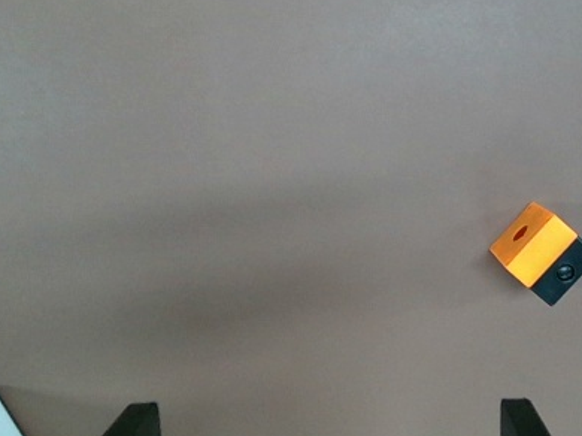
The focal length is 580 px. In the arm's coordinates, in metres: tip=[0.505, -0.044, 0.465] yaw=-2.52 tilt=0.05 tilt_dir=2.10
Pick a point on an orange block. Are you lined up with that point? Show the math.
Orange block: pixel (543, 254)
Going straight down, the gripper lands at: (357, 182)
Error right in the image ~ 0.184 m
Error up in the image ~ -0.064 m
Image right, in the arm's axes = (cos(yaw), sin(yaw)) = (cos(-2.52), sin(-2.52)) = (-0.813, -0.582)
Image up, in the arm's axes = (-sin(yaw), cos(yaw)) = (0.582, -0.813)
Move = error right * image right + error up * image up = 0.184 * (-0.813, -0.582) + (-0.064) * (0.582, -0.813) = (-0.187, -0.055) m
Target = tip + move = (0.505, -0.044) + (-0.187, -0.055) = (0.318, -0.099) m
Distance to move = sqrt((-0.187)**2 + (-0.055)**2) = 0.195 m
Lined up (within 0.02 m)? 0.195 >= 0.02, so no
